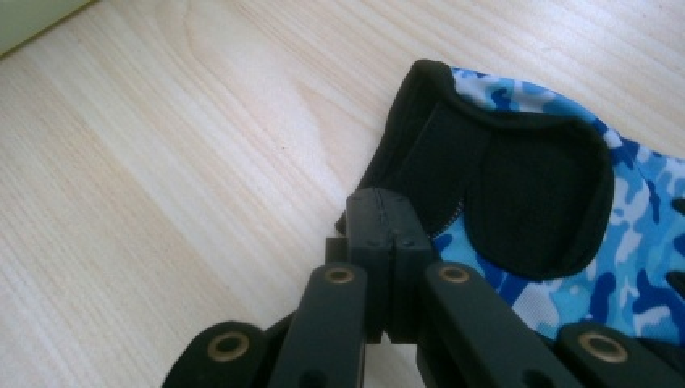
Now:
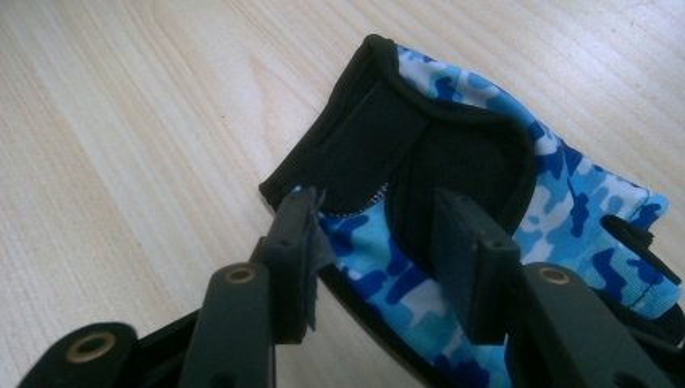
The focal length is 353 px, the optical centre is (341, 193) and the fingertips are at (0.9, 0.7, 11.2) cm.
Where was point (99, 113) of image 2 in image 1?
[159, 159]
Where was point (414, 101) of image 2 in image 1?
[474, 116]
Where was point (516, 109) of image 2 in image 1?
[574, 109]
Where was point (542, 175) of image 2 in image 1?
[616, 167]
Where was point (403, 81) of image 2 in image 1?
[460, 99]
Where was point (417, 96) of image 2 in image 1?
[476, 111]
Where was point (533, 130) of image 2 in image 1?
[598, 126]
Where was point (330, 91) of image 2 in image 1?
[385, 112]
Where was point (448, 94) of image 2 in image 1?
[505, 104]
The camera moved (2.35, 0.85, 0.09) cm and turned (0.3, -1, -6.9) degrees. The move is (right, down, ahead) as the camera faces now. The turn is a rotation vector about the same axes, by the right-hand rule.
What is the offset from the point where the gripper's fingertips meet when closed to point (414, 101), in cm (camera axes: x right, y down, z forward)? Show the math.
Same point in image 1: (474, 116)
Lens distortion: small
With the camera's turn undone = (474, 116) rotated by (-0.3, 1, 6.9) degrees = (489, 134)
Parallax in x = 489 - 414 = 75 px
Pixels from centre = 489 - 341 = 148 px
Depth = (focal length * move right - pixels from centre * move ahead) / parallax = (353 * 2.35 - 148 * 0.09) / 75 = (829.55 - 13.32) / 75 = 816.23 / 75 = 10.9 cm
Right of the camera = (x - centre x) * depth / focal length = (414 - 341) * 10.9 / 353 = 2.3 cm
Down from the camera = (y - centre y) * depth / focal length = (101 - 193) * 10.9 / 353 = -2.8 cm
Offset = (right, down, depth) - fingertips = (2.3, -2.8, 10.9) - (0.9, 0.7, 11.2) = (1.4, -3.5, -0.3) cm
Between the fingers? no
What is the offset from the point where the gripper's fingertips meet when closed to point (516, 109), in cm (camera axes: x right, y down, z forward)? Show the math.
Same point in image 1: (574, 109)
Lens distortion: small
With the camera's turn undone = (574, 109) rotated by (-0.3, 1, 6.9) degrees = (591, 139)
Parallax in x = 591 - 516 = 75 px
Pixels from centre = 591 - 341 = 250 px
Depth = (focal length * move right - pixels from centre * move ahead) / parallax = (353 * 2.35 - 250 * 0.09) / 75 = (829.55 - 22.5) / 75 = 807.05 / 75 = 10.8 cm
Right of the camera = (x - centre x) * depth / focal length = (516 - 341) * 10.8 / 353 = 5.4 cm
Down from the camera = (y - centre y) * depth / focal length = (109 - 193) * 10.8 / 353 = -2.6 cm
Offset = (right, down, depth) - fingertips = (5.4, -2.6, 10.8) - (0.9, 0.7, 11.2) = (4.5, -3.3, -0.4) cm
Between the fingers? no
